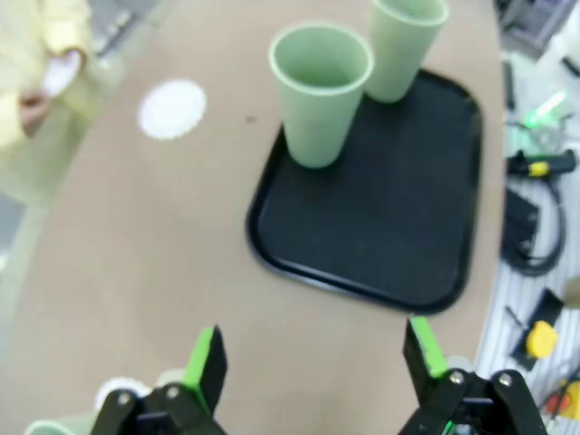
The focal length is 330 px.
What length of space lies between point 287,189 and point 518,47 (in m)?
2.422

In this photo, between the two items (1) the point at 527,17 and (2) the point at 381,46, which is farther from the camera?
(1) the point at 527,17

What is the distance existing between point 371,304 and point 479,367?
0.289 meters

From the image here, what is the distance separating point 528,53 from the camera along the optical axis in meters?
1.702

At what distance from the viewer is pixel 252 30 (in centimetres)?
47.2

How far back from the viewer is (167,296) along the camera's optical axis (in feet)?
1.174

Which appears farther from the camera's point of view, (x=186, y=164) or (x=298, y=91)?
(x=186, y=164)

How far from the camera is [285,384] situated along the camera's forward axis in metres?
0.330

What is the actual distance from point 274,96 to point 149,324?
0.332 metres

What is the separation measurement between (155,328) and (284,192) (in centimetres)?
21.9

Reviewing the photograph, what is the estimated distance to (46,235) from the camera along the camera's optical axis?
0.382 metres

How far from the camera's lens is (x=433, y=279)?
35.5cm

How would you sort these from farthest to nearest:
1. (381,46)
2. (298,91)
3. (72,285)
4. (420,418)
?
(72,285) → (381,46) → (298,91) → (420,418)

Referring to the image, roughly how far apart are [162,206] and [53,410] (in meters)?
0.325

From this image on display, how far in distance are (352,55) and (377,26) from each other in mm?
71

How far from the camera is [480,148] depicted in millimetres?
391

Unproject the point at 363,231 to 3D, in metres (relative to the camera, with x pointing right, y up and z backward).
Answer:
(0.085, -0.009, -0.375)

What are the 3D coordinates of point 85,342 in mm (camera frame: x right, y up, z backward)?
(-254, -148, -341)

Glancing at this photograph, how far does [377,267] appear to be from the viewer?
361mm

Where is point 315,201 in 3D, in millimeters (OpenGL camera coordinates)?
(31, 25, -386)

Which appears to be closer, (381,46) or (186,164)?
(381,46)

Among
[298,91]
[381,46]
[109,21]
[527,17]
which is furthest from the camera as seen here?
[527,17]

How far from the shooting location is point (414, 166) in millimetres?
397
